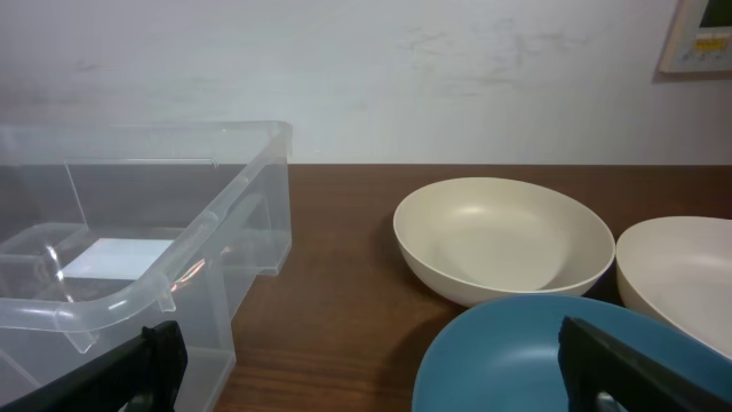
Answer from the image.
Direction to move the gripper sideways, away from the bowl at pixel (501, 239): left.
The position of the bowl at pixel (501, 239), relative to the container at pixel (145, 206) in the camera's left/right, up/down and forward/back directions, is 41.5 centimeters right, 3.7 centimeters down and 3.4 centimeters back.
